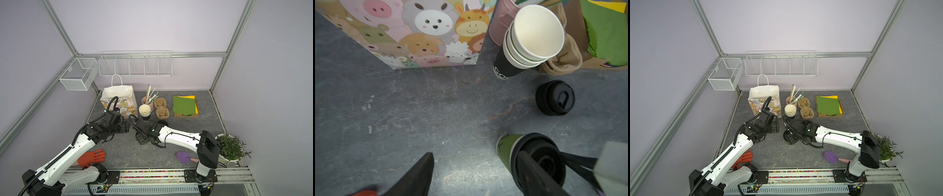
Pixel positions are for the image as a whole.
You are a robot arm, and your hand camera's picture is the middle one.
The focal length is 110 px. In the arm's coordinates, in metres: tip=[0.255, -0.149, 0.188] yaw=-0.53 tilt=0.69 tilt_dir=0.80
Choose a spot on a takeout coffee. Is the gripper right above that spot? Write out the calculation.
Takeout coffee: pixel (506, 149)
Spot straight below the gripper: (458, 134)
Error right in the image ≈ 0.085 m
Error up in the image ≈ -0.018 m
Image right, in the arm's axes = (cos(yaw), sin(yaw)) = (cos(-0.53), sin(-0.53)) = (0.863, -0.506)
Image up, in the arm's axes = (-sin(yaw), cos(yaw)) = (0.506, 0.863)
Move = error right · image right + error up · image up = 0.085 · (0.863, -0.506) + (-0.018) · (0.506, 0.863) = (0.064, -0.059) m
Target = tip + move = (0.255, -0.149) + (0.064, -0.059) = (0.319, -0.208) m
Length of the move = √(0.064² + (-0.059)²) = 0.087 m
Lined up (within 0.02 m)? 0.087 ≥ 0.02, so no
